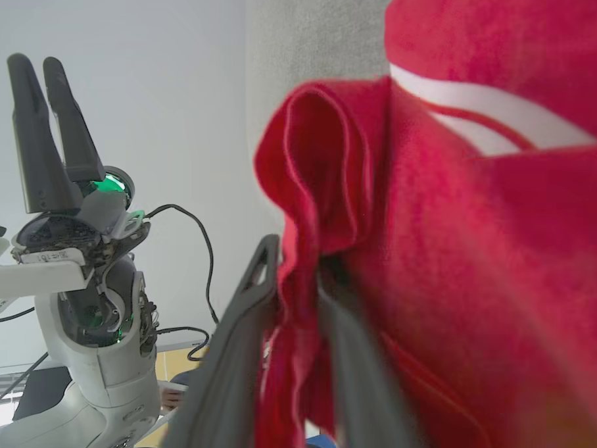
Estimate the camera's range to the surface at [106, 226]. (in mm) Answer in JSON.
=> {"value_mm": 201}
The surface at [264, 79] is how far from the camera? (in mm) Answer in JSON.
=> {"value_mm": 347}
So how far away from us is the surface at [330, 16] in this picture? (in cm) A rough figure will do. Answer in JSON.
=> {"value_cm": 20}
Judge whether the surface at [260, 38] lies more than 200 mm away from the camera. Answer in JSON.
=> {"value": true}
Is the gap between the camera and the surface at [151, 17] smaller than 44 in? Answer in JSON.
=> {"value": true}
